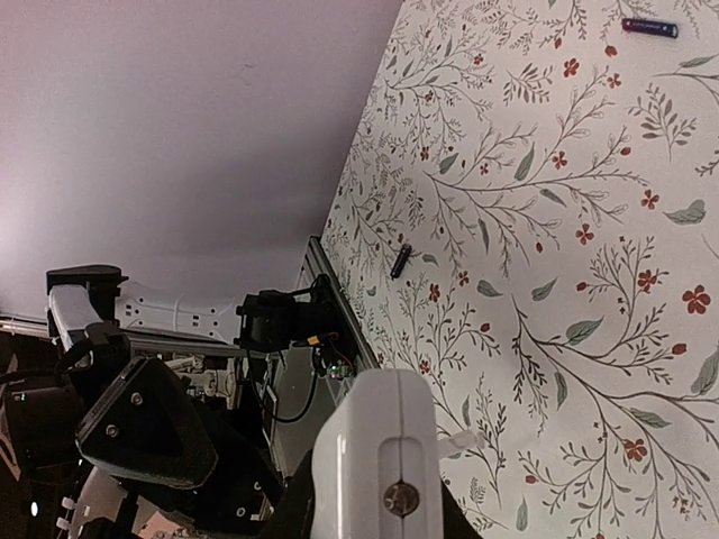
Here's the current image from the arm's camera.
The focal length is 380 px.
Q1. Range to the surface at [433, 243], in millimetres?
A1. I'd say 398 millimetres.

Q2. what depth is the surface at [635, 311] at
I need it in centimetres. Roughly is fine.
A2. I'd say 19 centimetres.

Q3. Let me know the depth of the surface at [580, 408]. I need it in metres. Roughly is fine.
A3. 0.22 metres or so.

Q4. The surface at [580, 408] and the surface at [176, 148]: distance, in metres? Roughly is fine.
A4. Looks like 0.67 metres.

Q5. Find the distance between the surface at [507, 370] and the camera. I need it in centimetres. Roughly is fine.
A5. 28 centimetres or so.

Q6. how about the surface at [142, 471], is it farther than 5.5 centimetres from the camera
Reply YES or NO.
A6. YES

